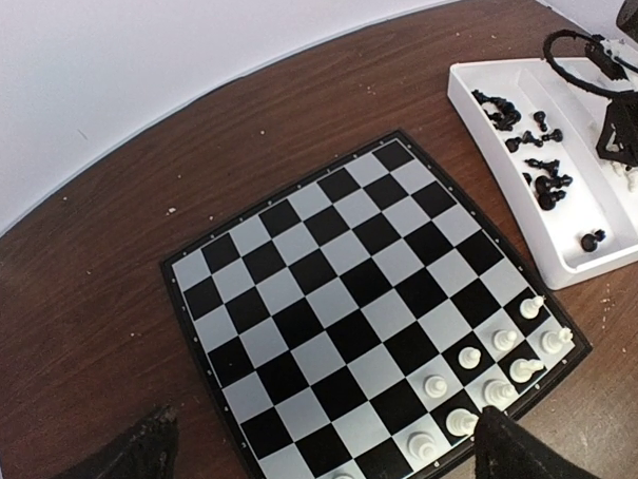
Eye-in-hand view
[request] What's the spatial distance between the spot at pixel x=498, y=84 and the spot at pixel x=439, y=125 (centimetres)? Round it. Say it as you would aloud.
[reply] eleven centimetres
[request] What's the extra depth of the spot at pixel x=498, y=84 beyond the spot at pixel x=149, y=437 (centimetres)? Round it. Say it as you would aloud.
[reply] thirty-one centimetres
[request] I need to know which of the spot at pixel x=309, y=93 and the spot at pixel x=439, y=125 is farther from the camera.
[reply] the spot at pixel x=309, y=93
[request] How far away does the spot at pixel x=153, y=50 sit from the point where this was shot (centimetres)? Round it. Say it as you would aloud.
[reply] forty centimetres
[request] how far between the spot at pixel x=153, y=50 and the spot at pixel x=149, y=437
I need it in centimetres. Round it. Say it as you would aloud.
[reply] forty-eight centimetres
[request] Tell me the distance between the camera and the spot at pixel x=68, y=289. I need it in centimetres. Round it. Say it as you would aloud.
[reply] thirty-five centimetres
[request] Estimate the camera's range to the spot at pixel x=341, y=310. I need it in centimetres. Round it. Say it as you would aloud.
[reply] twenty-seven centimetres
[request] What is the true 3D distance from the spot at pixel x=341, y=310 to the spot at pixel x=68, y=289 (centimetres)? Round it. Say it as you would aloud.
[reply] thirty-three centimetres
